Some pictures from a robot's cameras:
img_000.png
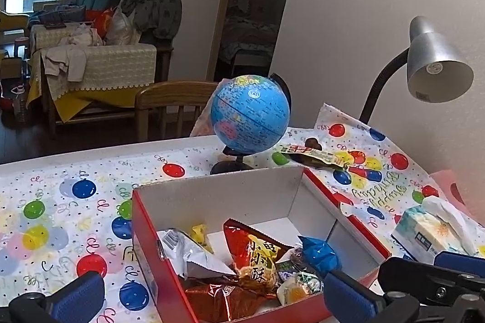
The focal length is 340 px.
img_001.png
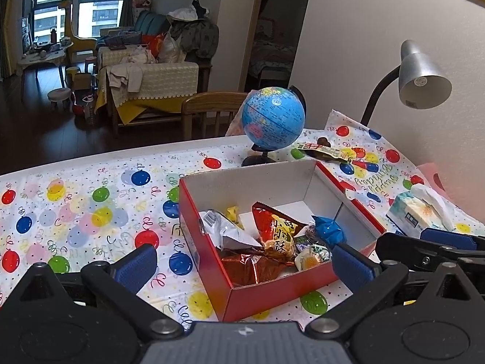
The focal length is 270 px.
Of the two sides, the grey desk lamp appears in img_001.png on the right.
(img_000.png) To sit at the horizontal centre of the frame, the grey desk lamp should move left.
